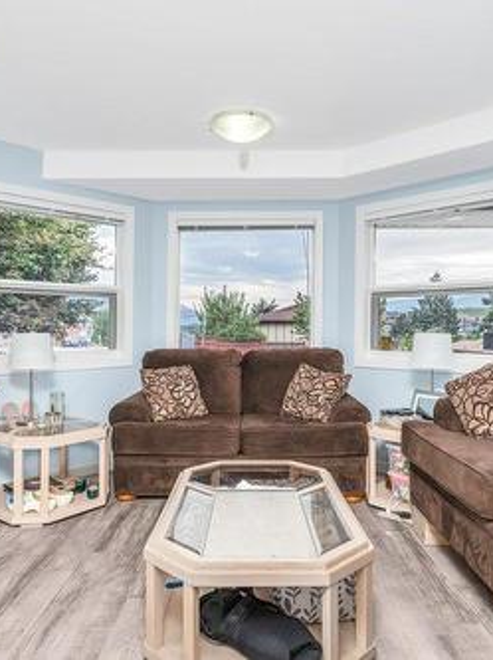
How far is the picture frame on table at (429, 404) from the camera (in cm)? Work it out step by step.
Edge pixels: (412, 396), (443, 396)
True size ≈ 21.7 cm
Size in pixels = 443 - 412 = 31 px
Focal length ≈ 460 px
Distance = focal length × true size / size in pixels = 460 × 21.7 / 31 = 322.0 cm
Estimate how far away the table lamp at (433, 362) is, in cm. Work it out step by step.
Edge pixels: (432, 332), (432, 392)
True size ≈ 38.6 cm
Size in pixels = 392 - 332 = 60 px
Distance = focal length × true size / size in pixels = 460 × 38.6 / 60 = 295.9 cm
